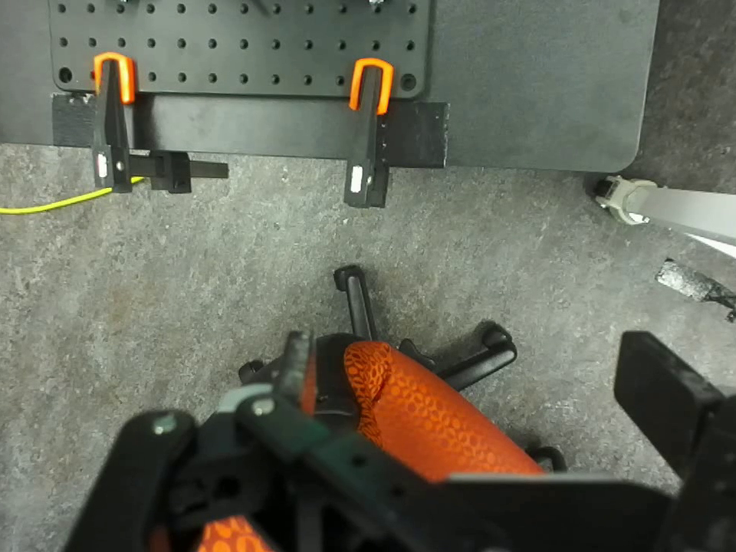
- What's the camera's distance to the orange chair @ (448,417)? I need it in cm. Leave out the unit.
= 72
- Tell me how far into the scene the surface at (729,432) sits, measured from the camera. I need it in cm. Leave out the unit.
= 10
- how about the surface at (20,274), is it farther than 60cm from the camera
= yes
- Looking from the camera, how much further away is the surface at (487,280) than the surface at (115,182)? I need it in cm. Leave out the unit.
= 72
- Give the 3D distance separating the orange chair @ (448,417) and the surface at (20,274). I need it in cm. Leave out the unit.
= 116
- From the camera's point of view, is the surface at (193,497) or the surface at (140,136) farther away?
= surface at (140,136)
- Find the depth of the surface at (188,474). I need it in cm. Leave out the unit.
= 10
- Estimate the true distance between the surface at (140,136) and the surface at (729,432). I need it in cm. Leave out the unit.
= 48
